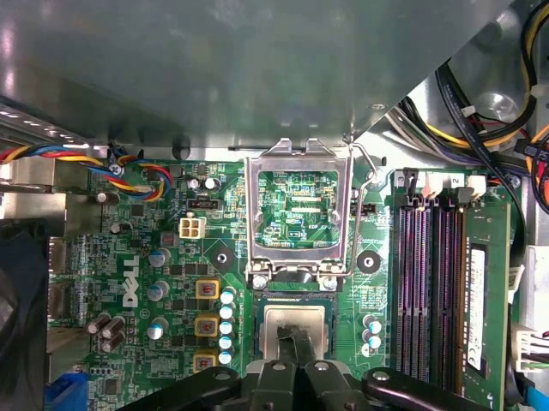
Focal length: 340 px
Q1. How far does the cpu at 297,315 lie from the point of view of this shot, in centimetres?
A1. Close to 17.0 centimetres.

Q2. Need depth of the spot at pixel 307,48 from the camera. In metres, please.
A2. Estimated at 0.071 metres.

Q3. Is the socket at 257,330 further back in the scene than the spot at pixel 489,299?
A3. Yes

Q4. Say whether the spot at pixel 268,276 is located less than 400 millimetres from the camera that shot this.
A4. Yes

